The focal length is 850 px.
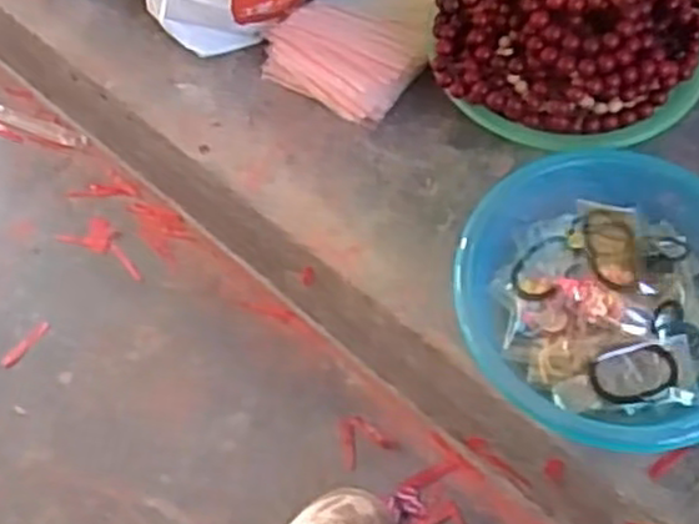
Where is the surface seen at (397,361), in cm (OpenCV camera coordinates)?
(4.2, 8.5, 75.9)

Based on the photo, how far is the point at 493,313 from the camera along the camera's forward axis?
2.198ft

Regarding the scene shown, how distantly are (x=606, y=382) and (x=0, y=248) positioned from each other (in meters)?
0.679

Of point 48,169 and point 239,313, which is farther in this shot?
point 48,169

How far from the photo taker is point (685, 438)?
60.3cm

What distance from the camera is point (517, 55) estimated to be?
26.71 inches

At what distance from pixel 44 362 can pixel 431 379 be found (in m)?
0.420

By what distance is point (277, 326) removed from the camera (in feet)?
2.932

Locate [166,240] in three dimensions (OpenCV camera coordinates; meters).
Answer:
(-0.207, -0.027, 0.960)

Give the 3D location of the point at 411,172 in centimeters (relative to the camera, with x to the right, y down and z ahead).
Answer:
(5.5, -8.1, 75.5)

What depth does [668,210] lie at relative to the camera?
0.682 metres

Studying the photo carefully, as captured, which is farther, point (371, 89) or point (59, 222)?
point (59, 222)

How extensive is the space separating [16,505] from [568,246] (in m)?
0.569

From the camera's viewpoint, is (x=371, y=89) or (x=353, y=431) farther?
(x=353, y=431)

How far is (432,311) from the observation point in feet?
2.281

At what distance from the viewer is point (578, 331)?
639 mm

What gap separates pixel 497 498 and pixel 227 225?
14.52 inches

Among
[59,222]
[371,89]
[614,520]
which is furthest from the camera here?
[59,222]

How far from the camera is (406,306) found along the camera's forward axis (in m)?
0.699

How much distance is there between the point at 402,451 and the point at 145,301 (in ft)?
1.048

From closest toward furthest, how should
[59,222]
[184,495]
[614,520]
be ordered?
1. [614,520]
2. [184,495]
3. [59,222]

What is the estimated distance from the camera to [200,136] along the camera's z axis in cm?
79.2

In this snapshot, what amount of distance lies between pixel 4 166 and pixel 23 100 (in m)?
0.113
